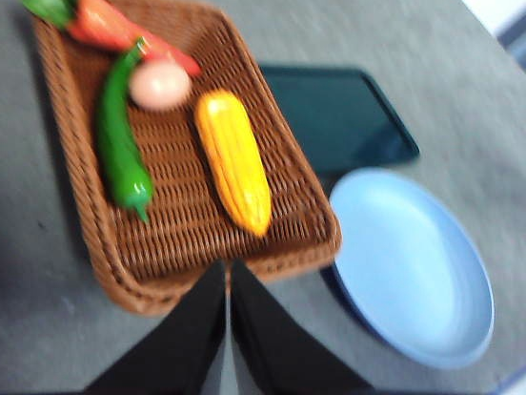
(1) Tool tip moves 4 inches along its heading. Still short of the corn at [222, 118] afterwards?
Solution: Yep.
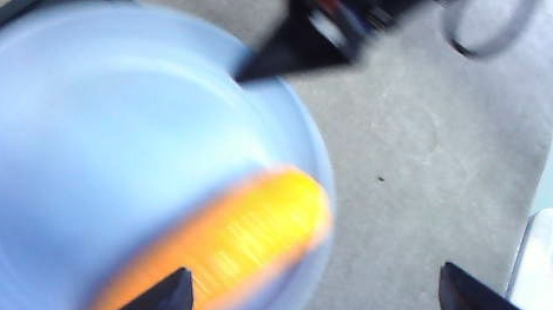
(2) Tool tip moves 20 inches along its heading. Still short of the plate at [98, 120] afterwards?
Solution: Nope.
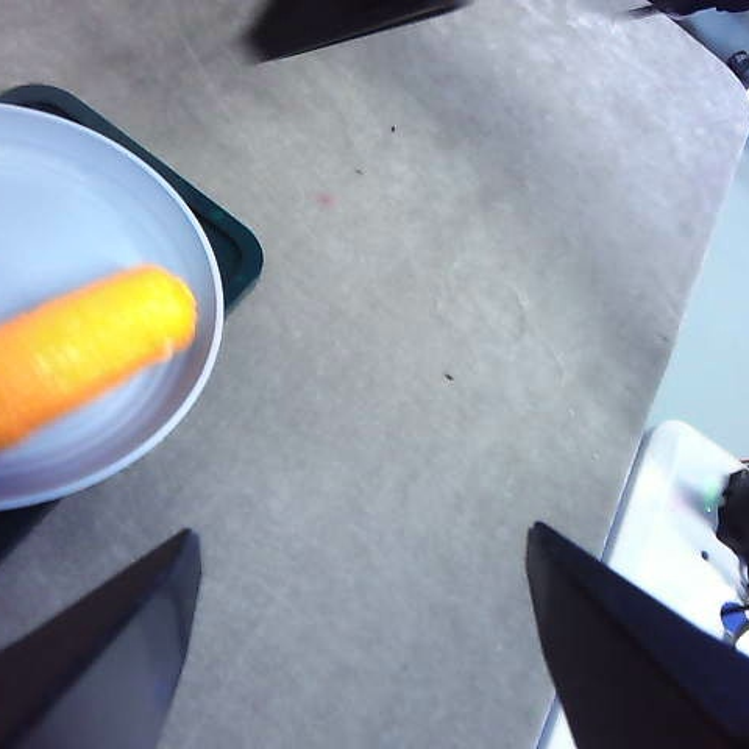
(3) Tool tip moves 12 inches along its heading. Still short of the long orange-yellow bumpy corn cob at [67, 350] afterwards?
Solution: Nope.
